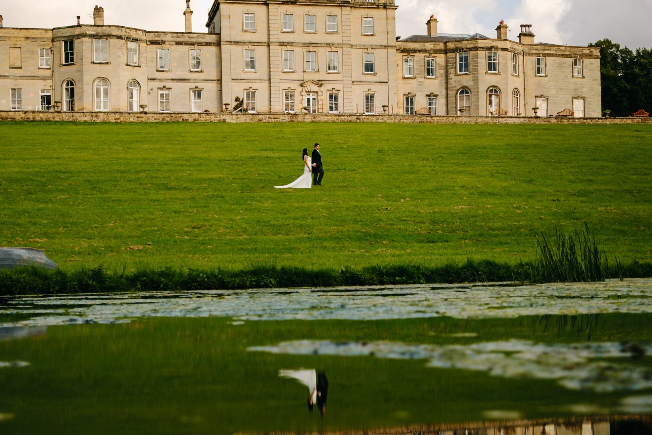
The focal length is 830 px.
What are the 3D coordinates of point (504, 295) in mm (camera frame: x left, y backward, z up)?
(-3084, -14313, -1352)

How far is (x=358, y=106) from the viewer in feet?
264

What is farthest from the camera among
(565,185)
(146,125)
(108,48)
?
(108,48)

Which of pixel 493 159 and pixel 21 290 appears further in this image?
pixel 493 159

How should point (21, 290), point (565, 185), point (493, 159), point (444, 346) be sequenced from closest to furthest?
point (444, 346) → point (21, 290) → point (565, 185) → point (493, 159)

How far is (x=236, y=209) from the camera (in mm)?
31566

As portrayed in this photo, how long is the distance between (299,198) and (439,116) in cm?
2856

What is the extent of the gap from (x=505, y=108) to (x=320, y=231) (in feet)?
186

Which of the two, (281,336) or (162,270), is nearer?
(281,336)

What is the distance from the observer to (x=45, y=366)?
6.98 meters

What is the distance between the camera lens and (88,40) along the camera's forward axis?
71918mm

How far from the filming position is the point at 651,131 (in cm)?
5716

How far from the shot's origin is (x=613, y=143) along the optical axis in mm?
50377

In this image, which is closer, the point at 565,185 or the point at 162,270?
the point at 162,270

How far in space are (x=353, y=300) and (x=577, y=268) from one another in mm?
6350

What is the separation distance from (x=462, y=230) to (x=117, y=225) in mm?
11965

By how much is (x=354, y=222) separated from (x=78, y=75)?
164 ft

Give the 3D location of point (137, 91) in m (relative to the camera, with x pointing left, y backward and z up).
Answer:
(16.94, -74.65, 11.26)

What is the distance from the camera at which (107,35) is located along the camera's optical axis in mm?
72093

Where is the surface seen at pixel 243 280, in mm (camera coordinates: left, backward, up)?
(1894, -18940, -1447)

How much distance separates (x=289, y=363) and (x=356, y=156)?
37.7 meters

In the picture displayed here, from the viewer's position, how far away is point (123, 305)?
14.2 m

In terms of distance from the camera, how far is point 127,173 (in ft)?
125
